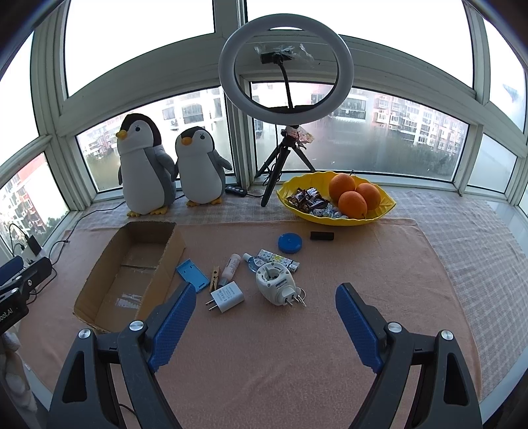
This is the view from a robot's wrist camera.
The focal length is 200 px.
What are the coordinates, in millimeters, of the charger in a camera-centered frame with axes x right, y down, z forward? (-59, 109, 317)
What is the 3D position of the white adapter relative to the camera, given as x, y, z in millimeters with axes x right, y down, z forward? (16, 81, 299)
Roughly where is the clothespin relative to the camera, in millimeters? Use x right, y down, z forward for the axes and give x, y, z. (-91, 89, 358)
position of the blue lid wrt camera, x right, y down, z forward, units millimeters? (51, 27, 412)
